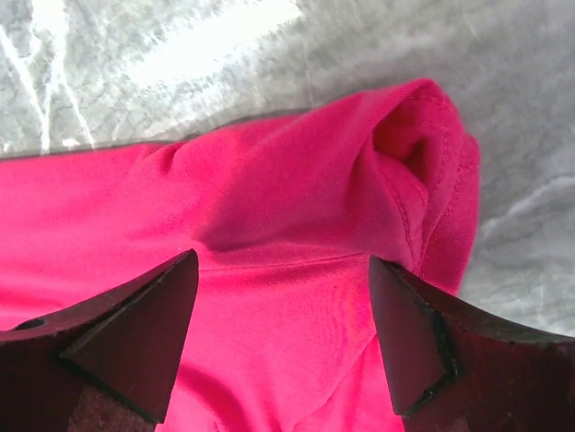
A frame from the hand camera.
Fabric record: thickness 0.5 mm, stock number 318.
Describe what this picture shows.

A bright pink piece of fabric with stitched seams lies folded on a grey, marbled surface, with two dark gripper fingers reaching in from the bottom of the view.

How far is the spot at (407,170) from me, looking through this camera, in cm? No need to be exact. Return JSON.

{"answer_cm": 12}

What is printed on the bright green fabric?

The fabric is bright pink, with no print visible

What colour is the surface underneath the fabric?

Grey with whitish streaks

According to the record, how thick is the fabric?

The record gives the fabric's thickness as 0.5 mm.

